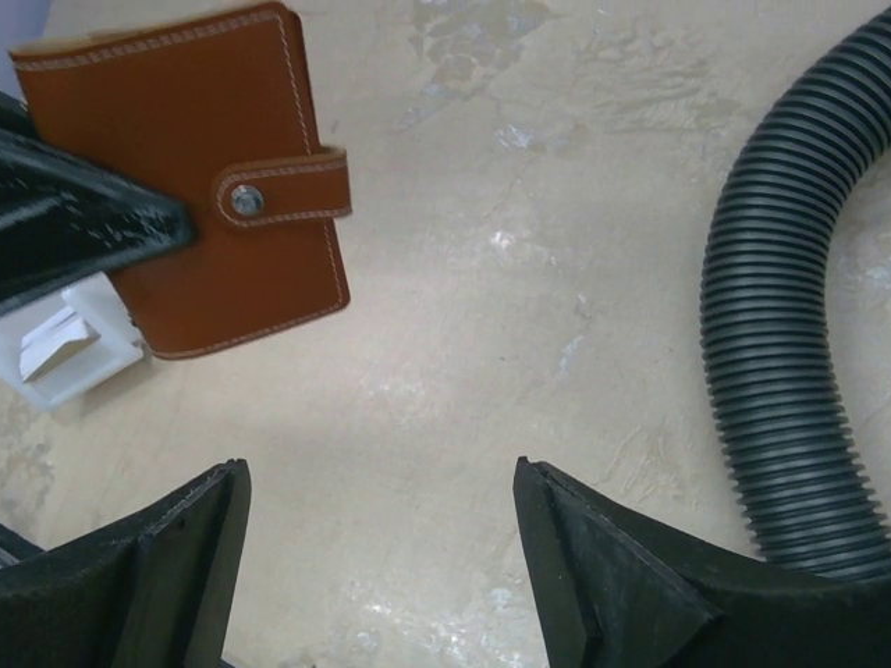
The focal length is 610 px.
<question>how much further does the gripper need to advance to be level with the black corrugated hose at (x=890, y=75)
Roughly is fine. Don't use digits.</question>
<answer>six inches</answer>
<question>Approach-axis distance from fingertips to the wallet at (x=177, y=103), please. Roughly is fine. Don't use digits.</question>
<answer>three inches</answer>
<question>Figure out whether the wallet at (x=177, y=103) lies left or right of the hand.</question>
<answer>left</answer>
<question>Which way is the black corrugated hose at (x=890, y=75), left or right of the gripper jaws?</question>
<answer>right</answer>
